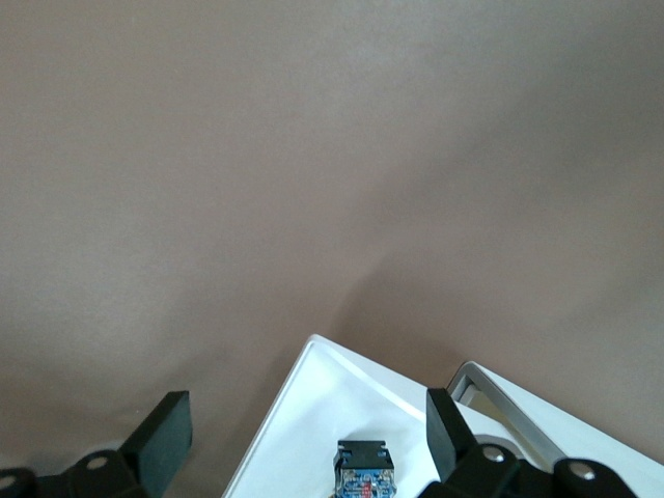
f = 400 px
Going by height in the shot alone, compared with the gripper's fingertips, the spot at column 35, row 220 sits higher.
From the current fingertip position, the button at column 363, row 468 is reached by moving 2.9 centimetres right, 7.9 centimetres down and 6.6 centimetres forward.
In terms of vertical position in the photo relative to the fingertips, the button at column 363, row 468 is further down.
